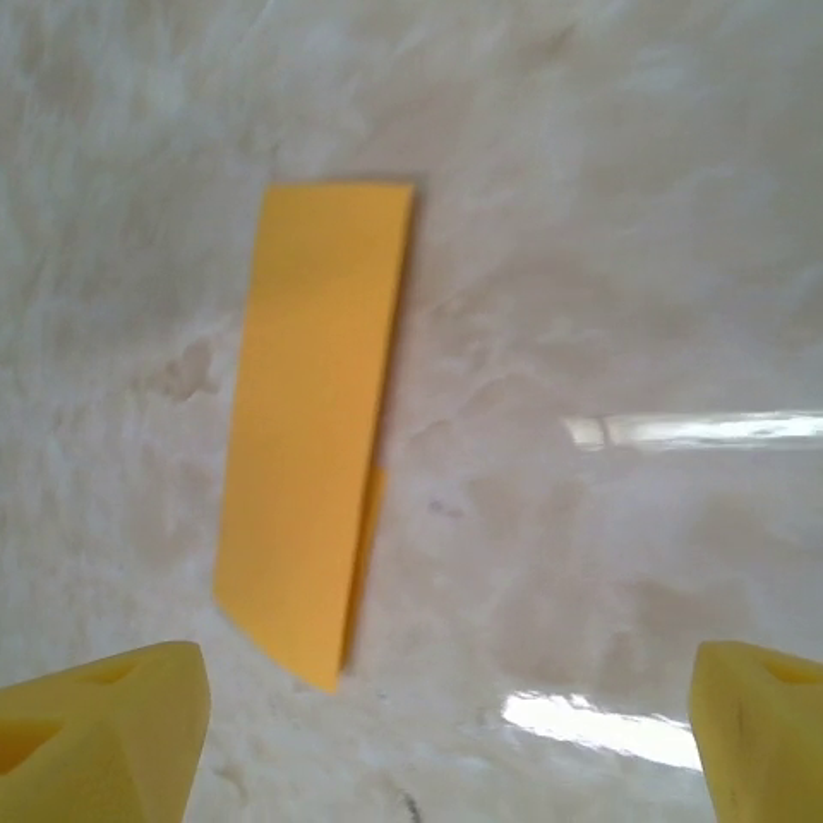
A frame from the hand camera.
How far away is the narrow orange-yellow rectangle at (330, 244) from the hand's fingertips? Tell me briefly.
My estimate: 7.9 in.
